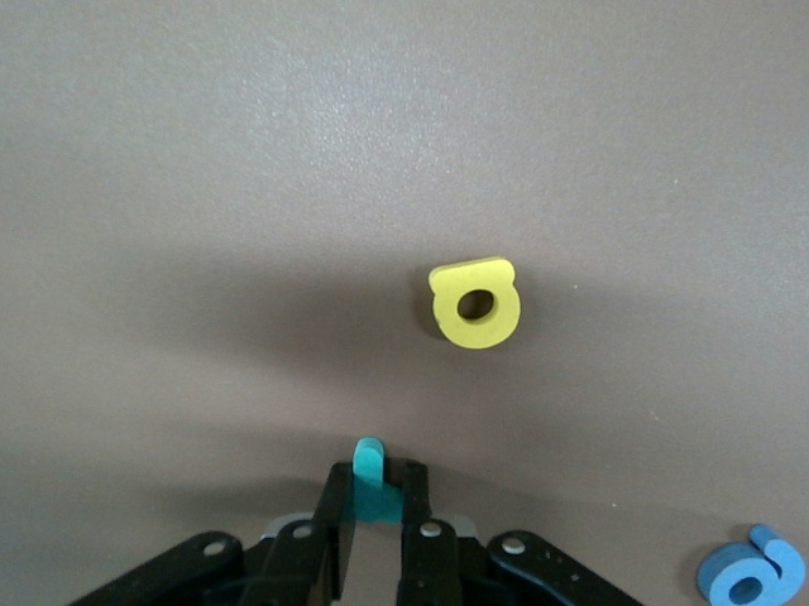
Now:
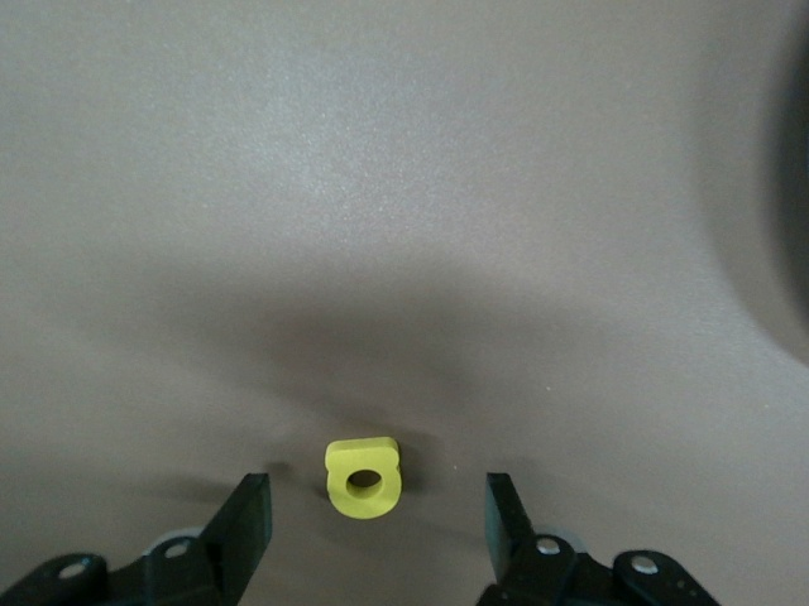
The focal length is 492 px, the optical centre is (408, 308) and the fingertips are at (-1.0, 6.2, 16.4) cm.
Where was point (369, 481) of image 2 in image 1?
[483, 309]
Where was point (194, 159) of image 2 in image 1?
out of view
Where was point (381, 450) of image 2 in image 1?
[492, 264]
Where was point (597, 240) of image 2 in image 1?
out of view
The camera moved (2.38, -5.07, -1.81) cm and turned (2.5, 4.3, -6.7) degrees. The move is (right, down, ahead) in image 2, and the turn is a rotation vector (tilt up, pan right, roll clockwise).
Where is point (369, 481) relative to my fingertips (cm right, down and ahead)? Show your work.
Same point in image 1: (483, 309)
Lens distortion: small
Corrected for the turn = (483, 309) rotated by (-2.5, -4.3, 6.7) degrees = (444, 337)
Disparity in y = 337 - 481 = -144 px
Pixels from centre = 337 - 308 = 29 px
Depth = (focal length · move down - pixels from centre · move ahead) / disparity = (492 · (-5.07) - 29 · (-1.81)) / (-144) = (-2494.44 - (-52.49)) / (-144) = -2441.95 / (-144) = 17.0 cm
Right of the camera = (x - centre x) · depth / focal length = (369 - 408) · 17.0 / 492 = -1.3 cm
Down from the camera = (y - centre y) · depth / focal length = (481 - 308) · 17.0 / 492 = 6.0 cm
Offset = (right, down, depth) - fingertips = (-1.3, 6.0, 17.0) - (-1.0, 6.2, 16.4) = (-0.3, -0.2, 0.6) cm
Between the fingers? yes
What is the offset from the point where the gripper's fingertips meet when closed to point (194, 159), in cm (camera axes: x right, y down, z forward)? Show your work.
Same point in image 1: out of view, so can't triangulate
Depth ≈ 14.9 cm
Right of the camera = (x - centre x) · depth / focal length = (194 - 408) · 14.9 / 492 = -6.5 cm
Down from the camera = (y - centre y) · depth / focal length = (159 - 308) · 14.9 / 492 = -4.5 cm
Offset = (right, down, depth) - fingertips = (-6.5, -4.5, 14.9) - (-1.0, 6.2, 16.4) = (-5.5, -10.7, -1.5) cm
Between the fingers? no
